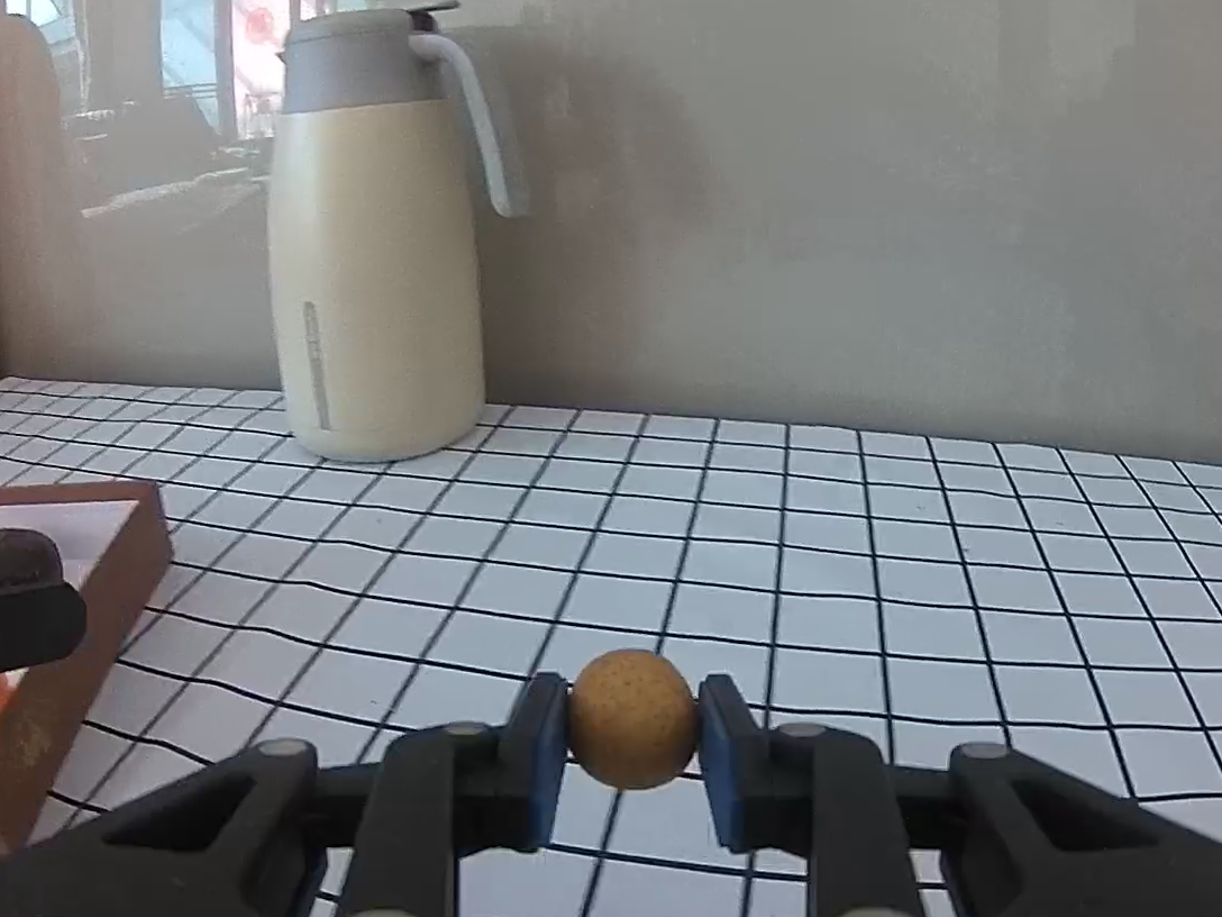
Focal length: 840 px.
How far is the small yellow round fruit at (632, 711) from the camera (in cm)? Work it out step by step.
Real size ≈ 2.3 cm
Edges: (632, 650), (632, 789)
Size in the image = 789 - 650 = 139 px
Depth = focal length * real size / size in the image = 840 * 2.3 / 139 = 13.9 cm
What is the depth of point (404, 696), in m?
0.32
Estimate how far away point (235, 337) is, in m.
0.64
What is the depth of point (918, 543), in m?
0.42
